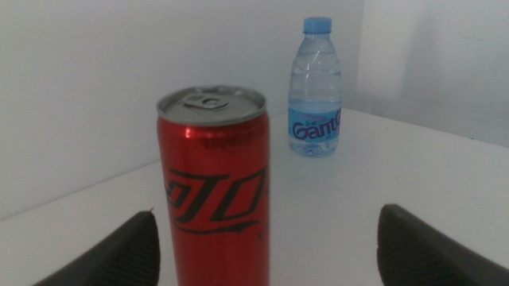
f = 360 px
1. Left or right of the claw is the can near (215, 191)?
Left
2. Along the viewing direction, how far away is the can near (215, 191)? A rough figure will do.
~18 cm
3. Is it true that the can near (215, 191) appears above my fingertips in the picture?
Yes
